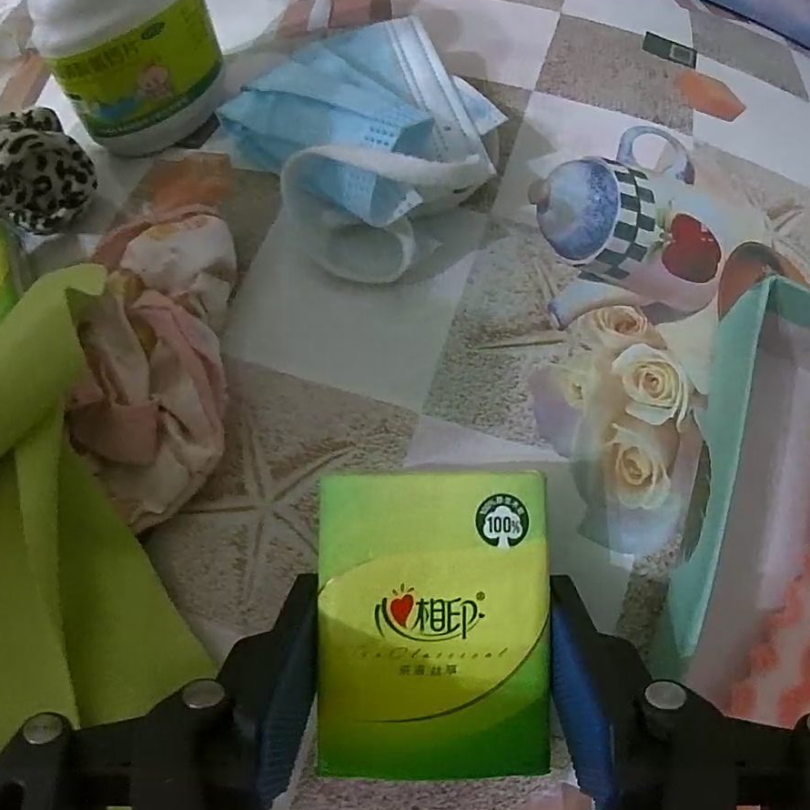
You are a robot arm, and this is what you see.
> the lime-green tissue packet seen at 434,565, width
4.5 cm
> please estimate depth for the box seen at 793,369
13.8 cm
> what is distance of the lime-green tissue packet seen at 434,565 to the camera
10.6 cm
